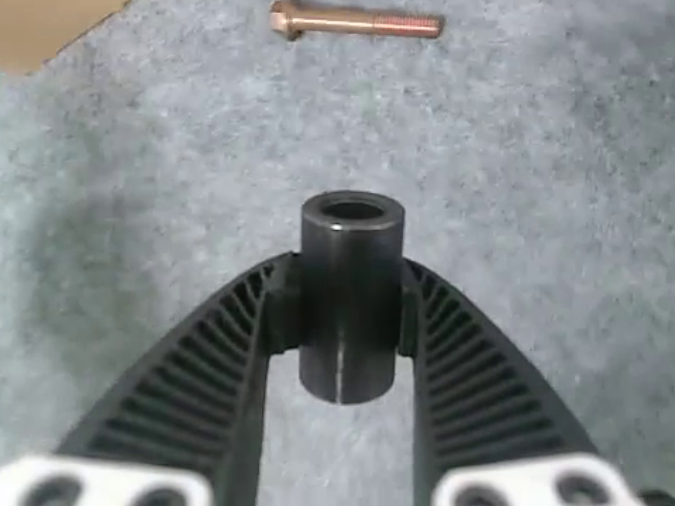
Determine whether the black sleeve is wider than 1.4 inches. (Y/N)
N.
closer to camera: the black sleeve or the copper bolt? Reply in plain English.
Looks like the black sleeve.
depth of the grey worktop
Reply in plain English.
It's 10.2 inches away.
